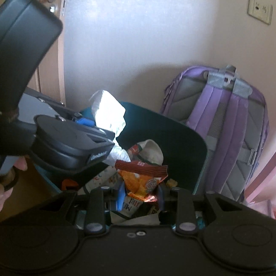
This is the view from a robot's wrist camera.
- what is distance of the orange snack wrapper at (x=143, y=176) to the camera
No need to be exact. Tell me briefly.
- Roughly 134 mm.
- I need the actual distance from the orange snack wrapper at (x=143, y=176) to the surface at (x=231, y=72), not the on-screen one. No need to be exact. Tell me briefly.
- About 424 mm, straight-line.
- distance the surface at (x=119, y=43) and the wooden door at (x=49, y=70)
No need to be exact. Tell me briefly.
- Roughly 324 mm in a straight line.
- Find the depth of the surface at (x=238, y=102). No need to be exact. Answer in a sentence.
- It's roughly 360 mm from the lens.
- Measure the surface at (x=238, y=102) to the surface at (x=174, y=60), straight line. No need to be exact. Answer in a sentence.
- My estimate is 254 mm.
